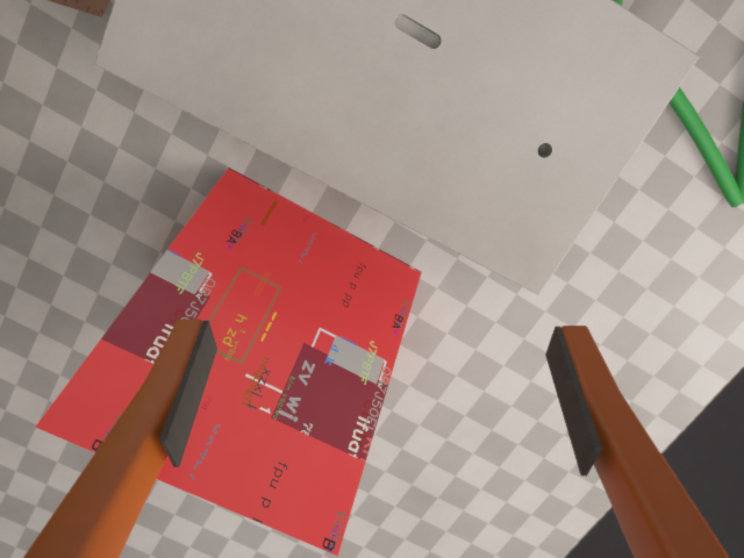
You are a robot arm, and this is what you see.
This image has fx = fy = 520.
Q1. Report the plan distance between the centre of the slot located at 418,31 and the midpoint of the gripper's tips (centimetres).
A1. 8 centimeters

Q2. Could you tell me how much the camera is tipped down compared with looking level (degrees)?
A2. 71°

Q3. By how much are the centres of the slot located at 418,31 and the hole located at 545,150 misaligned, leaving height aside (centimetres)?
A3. 6 centimeters

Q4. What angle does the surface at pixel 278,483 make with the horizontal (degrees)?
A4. 56°

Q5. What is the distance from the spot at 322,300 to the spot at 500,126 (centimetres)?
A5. 10 centimeters

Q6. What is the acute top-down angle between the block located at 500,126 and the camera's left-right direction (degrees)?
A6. 28°

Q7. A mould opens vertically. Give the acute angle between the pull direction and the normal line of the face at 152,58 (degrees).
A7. 0°

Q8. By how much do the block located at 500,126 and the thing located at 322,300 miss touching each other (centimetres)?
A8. 2 centimeters

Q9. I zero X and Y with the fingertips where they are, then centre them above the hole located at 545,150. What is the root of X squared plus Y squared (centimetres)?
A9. 7 centimeters

